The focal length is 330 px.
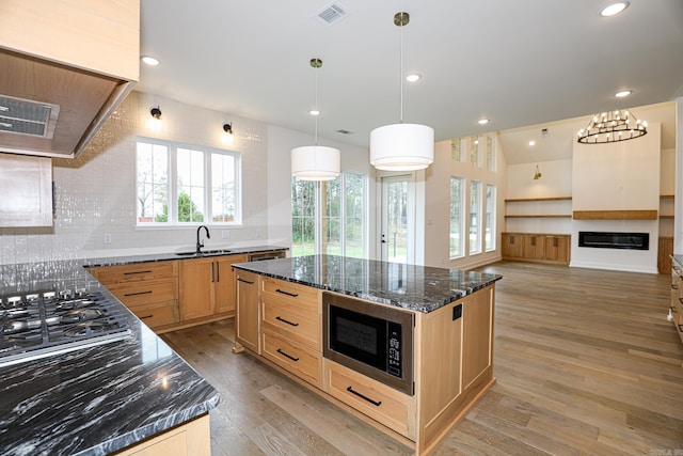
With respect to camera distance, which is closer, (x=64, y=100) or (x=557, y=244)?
(x=64, y=100)

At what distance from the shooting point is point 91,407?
744 millimetres

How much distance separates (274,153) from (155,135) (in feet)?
5.74

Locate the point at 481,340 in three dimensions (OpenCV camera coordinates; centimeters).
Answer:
(102, 81, 239)

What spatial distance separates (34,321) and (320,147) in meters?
2.15

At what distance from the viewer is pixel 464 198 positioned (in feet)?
26.4

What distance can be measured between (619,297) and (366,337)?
558 cm

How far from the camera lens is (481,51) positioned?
9.57 ft

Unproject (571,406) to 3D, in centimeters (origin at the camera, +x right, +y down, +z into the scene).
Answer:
(163, 126, 232)

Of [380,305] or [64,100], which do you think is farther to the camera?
[380,305]

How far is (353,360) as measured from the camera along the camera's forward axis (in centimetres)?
210

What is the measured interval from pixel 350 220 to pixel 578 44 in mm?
4507

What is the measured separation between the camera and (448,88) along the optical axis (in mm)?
3730

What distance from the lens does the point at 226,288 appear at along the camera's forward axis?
421cm

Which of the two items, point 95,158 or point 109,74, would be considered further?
point 95,158

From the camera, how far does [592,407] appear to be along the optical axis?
2309 mm

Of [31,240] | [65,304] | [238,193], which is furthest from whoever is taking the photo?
[238,193]

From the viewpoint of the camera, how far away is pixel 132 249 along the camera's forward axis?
12.9ft

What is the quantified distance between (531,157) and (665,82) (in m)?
6.46

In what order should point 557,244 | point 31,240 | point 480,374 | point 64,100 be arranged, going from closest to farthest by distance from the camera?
point 64,100, point 480,374, point 31,240, point 557,244

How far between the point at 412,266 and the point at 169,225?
3.13 m

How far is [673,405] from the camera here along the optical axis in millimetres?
2312

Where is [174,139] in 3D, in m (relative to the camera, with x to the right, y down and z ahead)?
(-2.15, -1.14, 4.23)
